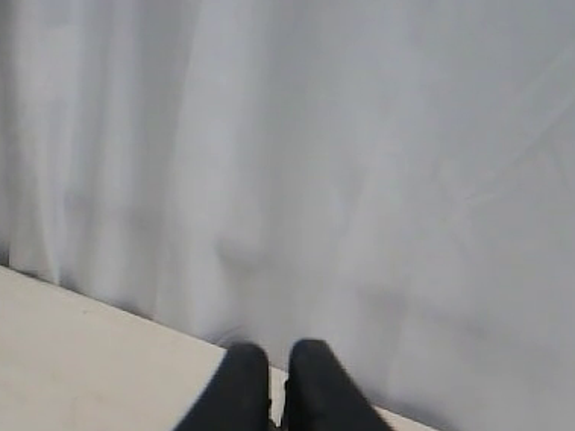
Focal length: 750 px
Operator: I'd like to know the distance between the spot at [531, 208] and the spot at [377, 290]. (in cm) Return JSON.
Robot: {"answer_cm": 16.1}
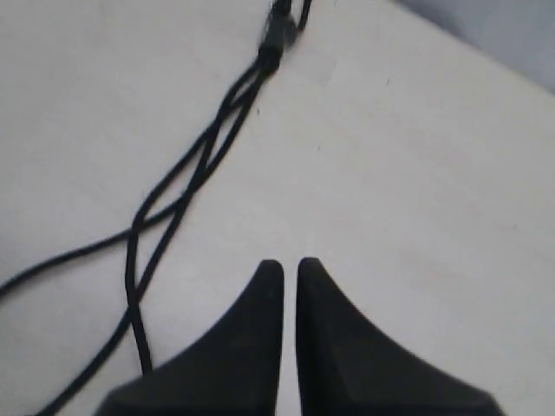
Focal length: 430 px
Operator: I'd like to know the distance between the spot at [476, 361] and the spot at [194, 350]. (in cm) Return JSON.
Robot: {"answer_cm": 35.7}
